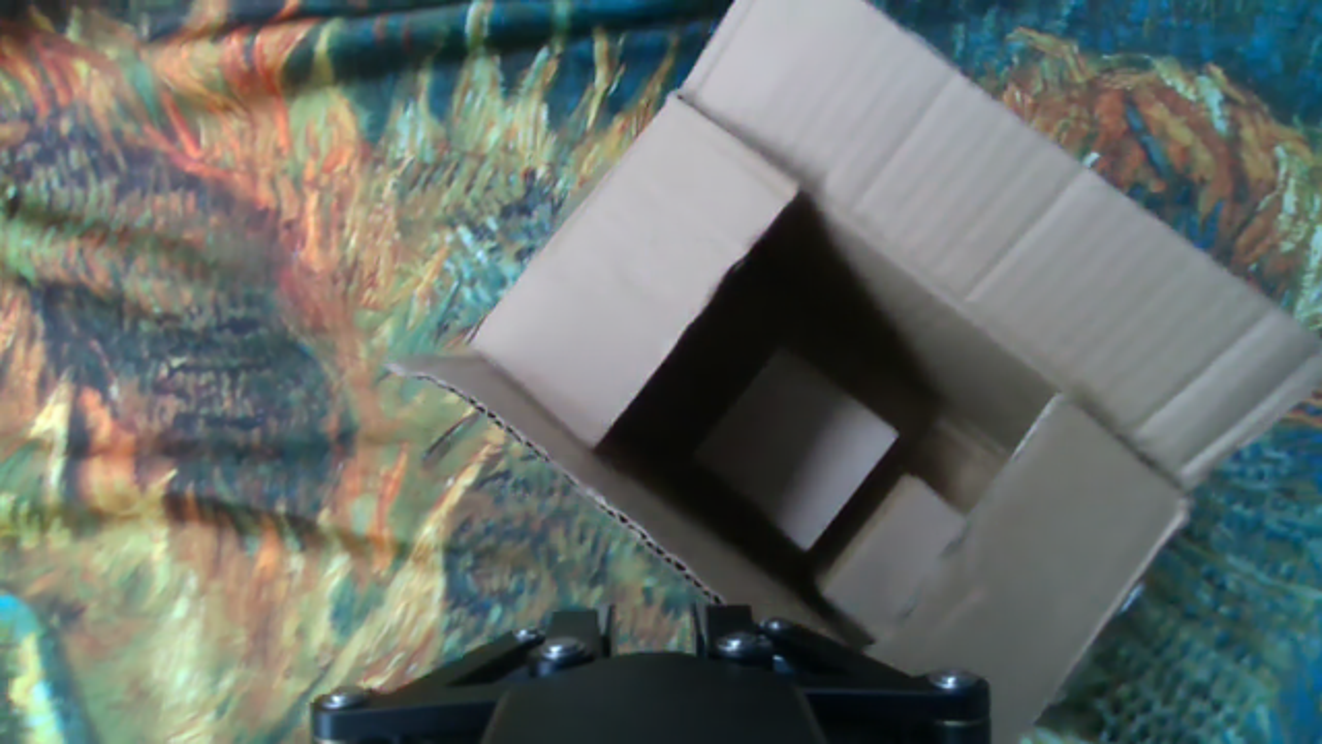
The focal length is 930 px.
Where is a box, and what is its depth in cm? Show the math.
Pixel: (837, 224)
Edges: (613, 171), (1142, 568)
Size in the image = √((1142 − 613)² + (568 − 171)²) = 661 px
Physical size ≈ 20.3 cm
Depth = focal length × physical size / size in the image = 930 × 20.3 / 661 = 28.6 cm
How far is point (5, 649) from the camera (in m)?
0.45
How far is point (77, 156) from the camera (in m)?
0.47
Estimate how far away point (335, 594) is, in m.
0.44
